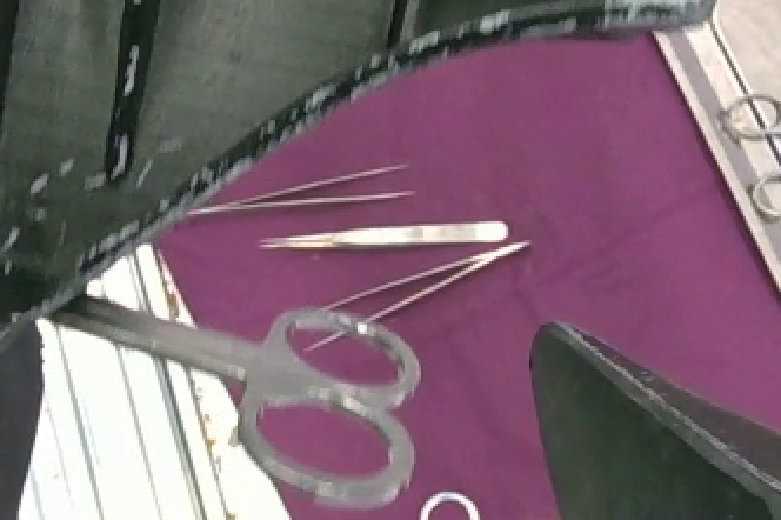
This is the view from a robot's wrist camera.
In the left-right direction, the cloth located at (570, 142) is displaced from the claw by 15 cm to the right.
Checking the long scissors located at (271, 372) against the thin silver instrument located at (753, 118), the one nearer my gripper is the long scissors.
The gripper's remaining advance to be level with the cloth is 28 cm.
